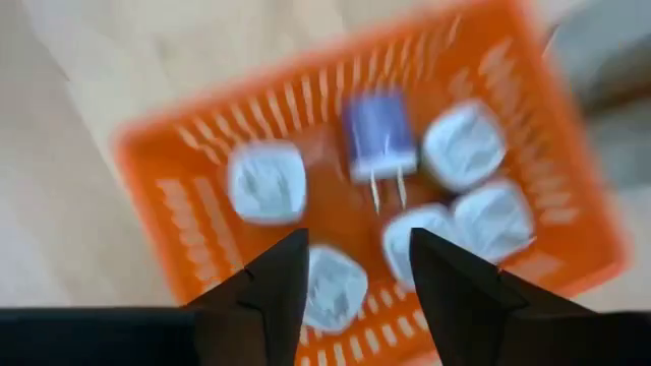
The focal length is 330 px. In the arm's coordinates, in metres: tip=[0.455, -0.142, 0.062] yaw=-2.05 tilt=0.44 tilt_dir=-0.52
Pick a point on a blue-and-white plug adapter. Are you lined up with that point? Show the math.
Blue-and-white plug adapter: pixel (382, 154)
Spot straight below the gripper: (345, 231)
Gap right in the image ≈ 0.014 m
Gap up in the image ≈ 0.034 m
Image right, in the arm's axes = (cos(yaw), sin(yaw)) = (cos(-2.05), sin(-2.05)) = (-0.461, -0.887)
Image up, in the arm's axes = (-sin(yaw), cos(yaw)) = (0.887, -0.461)
Move = gap right × image right + gap up × image up = 0.014 × (-0.461, -0.887) + 0.034 × (0.887, -0.461) = (0.024, -0.028) m
Target = tip + move = (0.455, -0.142) + (0.024, -0.028) = (0.479, -0.170) m
Distance to move = √(0.024² + (-0.028)²) = 0.037 m
Lined up (within 0.02 m)? 0.037 ≥ 0.02, so no
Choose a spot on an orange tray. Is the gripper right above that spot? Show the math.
Orange tray: pixel (460, 54)
Spot straight below the gripper: (345, 231)
Gap right in the image ≈ 0.049 m
Gap up in the image ≈ 0.079 m
Image right, in the arm's axes = (cos(yaw), sin(yaw)) = (cos(-2.05), sin(-2.05)) = (-0.461, -0.887)
Image up, in the arm's axes = (-sin(yaw), cos(yaw)) = (0.887, -0.461)
Move = gap right × image right + gap up × image up = 0.049 × (-0.461, -0.887) + 0.079 × (0.887, -0.461) = (0.047, -0.080) m
Target = tip + move = (0.455, -0.142) + (0.047, -0.080) = (0.502, -0.222) m
Distance to move = √(0.047² + (-0.080)²) = 0.093 m
Lined up (within 0.02 m)? 0.093 ≥ 0.02, so no
